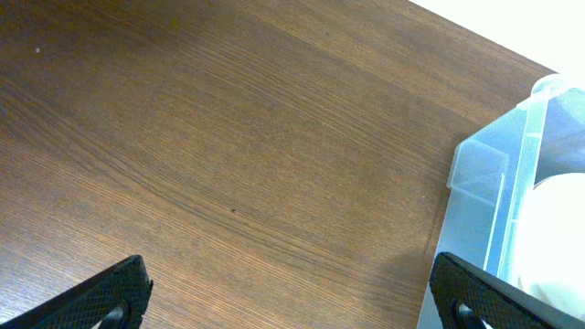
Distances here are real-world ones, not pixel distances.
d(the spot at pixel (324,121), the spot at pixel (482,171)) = 186 mm
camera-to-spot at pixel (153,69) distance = 366 mm
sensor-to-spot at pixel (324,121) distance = 381 mm
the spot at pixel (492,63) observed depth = 441 mm
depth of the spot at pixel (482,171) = 314 mm
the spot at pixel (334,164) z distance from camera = 368 mm
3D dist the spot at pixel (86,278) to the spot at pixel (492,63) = 594 mm
